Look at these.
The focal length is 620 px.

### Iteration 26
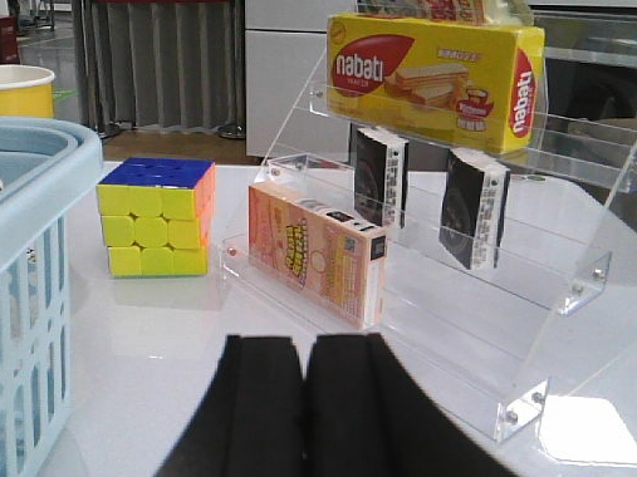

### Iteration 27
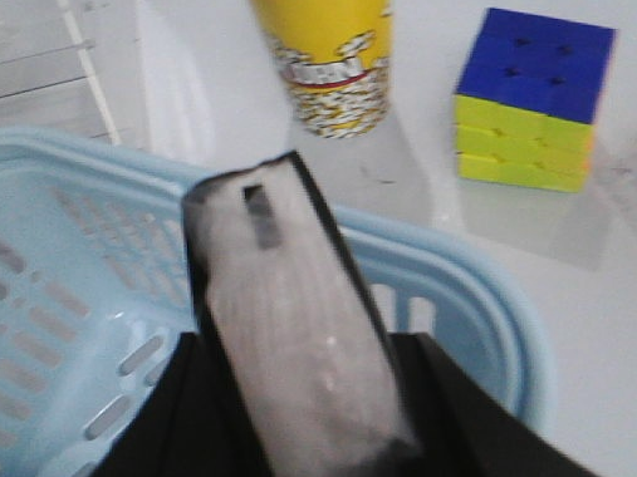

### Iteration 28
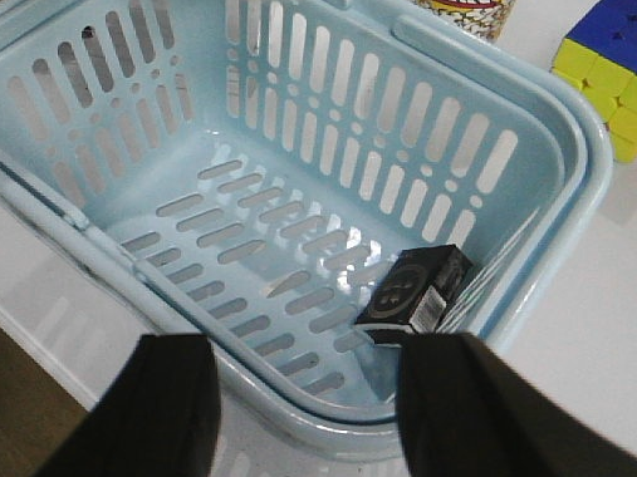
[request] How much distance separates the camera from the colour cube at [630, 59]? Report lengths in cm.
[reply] Roughly 47.9 cm
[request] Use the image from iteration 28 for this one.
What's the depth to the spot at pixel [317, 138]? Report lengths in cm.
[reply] Roughly 46.0 cm
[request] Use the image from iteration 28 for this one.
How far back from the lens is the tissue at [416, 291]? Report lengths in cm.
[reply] Roughly 40.3 cm
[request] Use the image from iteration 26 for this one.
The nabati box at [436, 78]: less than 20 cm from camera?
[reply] No
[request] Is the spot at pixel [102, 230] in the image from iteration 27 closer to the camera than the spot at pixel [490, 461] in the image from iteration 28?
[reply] No
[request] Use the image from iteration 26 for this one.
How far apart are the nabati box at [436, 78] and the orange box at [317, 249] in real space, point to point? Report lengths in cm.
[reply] Roughly 16.7 cm
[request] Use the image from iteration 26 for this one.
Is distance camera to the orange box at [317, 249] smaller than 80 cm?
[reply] Yes
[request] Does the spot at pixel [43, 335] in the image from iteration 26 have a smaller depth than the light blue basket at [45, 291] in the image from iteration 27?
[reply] Yes
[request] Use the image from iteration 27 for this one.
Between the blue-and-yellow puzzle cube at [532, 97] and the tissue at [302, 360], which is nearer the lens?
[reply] The tissue
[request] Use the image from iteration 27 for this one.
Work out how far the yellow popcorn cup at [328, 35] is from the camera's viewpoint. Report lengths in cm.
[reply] Roughly 40.7 cm
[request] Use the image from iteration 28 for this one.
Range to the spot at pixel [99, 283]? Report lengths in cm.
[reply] Roughly 26.6 cm
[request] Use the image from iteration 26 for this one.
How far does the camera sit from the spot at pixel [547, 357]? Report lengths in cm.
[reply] Roughly 48.9 cm
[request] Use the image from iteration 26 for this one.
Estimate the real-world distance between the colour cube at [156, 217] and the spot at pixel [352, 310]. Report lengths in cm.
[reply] Roughly 19.7 cm
